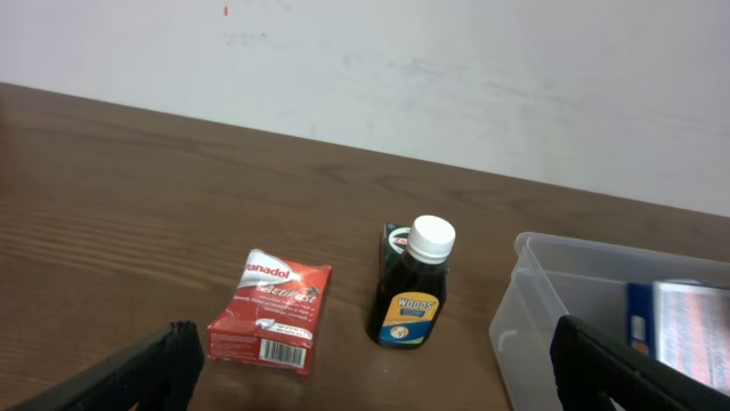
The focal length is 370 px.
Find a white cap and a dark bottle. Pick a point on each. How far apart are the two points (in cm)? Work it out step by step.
White cap: pixel (431, 235), depth ≈ 24.5 cm
Dark bottle: pixel (412, 285), depth ≈ 25.8 cm
Offset across the image ≈ 3.8 cm
Depth offset = 25.8 - 24.5 = 1.3 cm
Total distance = √(offset across the image² + depth offset²) = √(3.8² + 1.3²) = 4.0 cm
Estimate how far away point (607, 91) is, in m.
0.551
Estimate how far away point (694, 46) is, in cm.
51.5
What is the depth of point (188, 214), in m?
0.387
